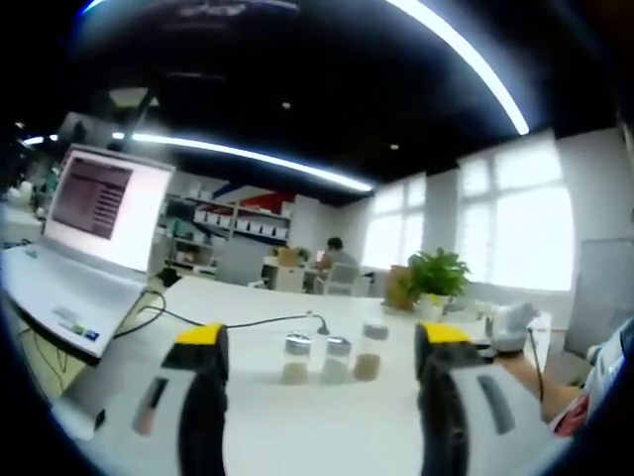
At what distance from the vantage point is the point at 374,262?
406.7 centimetres

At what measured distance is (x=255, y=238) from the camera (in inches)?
193.58

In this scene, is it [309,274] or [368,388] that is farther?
[309,274]

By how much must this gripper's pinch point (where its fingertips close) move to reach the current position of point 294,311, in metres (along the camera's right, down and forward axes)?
(-0.112, 0.255, 0.665)

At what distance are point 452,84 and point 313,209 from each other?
181.04 inches

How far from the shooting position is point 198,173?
448.2cm

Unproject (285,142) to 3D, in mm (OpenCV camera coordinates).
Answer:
(-635, -1584, 3236)

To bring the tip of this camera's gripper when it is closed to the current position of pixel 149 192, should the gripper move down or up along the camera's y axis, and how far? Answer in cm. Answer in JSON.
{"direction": "up", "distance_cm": 13.8}

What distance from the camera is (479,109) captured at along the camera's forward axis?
5.036 ft

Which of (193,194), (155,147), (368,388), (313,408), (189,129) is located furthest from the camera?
(193,194)

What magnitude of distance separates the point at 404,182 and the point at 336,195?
247.1 centimetres

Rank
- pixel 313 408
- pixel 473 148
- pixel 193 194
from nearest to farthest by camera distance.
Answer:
pixel 313 408 < pixel 473 148 < pixel 193 194

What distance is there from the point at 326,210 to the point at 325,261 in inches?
111.35

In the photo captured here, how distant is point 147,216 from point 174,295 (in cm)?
43.2

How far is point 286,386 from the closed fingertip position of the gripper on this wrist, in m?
0.282

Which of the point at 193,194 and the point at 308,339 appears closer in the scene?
the point at 308,339

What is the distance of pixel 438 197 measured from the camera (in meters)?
2.832

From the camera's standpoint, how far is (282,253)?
304.8 cm

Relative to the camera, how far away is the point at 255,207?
5.048 m

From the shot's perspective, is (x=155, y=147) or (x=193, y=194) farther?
(x=193, y=194)

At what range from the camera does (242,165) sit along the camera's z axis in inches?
184.39

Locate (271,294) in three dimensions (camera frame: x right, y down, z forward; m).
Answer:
(-0.268, 0.305, 1.034)

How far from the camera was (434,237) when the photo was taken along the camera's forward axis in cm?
279.7

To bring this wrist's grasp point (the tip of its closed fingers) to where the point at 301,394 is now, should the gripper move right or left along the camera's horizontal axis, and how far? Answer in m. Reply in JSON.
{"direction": "left", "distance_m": 0.034}

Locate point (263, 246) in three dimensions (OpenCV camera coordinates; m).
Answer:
(-0.570, 0.102, 1.908)

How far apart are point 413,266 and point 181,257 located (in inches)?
202.45

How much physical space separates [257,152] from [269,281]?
2338 millimetres
